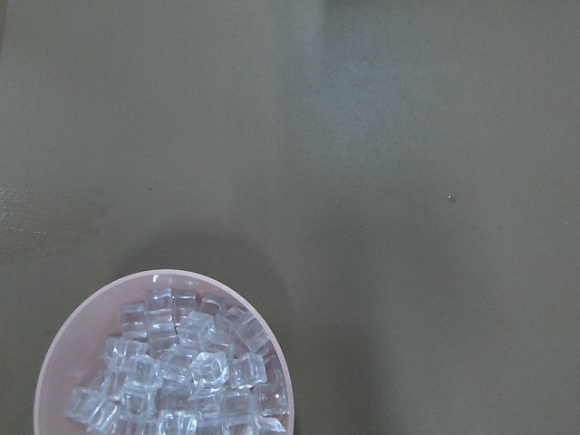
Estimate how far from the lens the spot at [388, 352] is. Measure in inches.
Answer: approx. 14.8 in
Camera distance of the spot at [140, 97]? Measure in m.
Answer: approx. 0.466 m
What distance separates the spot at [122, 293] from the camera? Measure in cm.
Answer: approx. 34.3 cm
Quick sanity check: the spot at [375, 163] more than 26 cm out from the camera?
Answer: yep
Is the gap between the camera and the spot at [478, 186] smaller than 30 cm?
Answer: nope
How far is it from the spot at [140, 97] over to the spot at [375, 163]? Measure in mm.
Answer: approx. 270 mm
